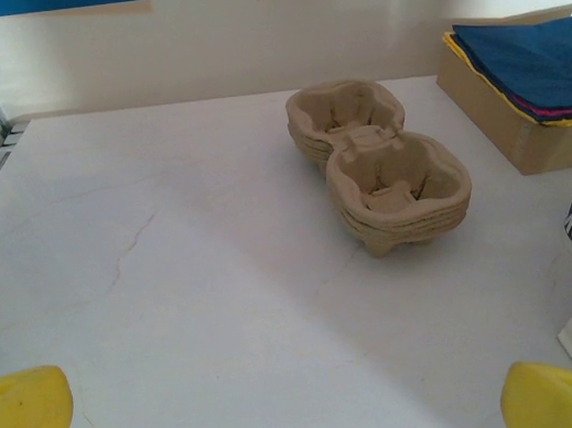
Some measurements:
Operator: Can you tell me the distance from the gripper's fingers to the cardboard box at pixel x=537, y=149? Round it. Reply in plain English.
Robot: Roughly 0.42 m.
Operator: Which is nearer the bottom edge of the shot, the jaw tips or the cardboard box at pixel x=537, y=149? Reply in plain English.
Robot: The jaw tips are nearer the bottom of the shot than the cardboard box at pixel x=537, y=149.
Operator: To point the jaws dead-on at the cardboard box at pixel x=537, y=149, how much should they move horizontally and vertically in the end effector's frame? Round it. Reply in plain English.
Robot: It's 0.25 m to the right and 0.04 m down in the gripper's frame.
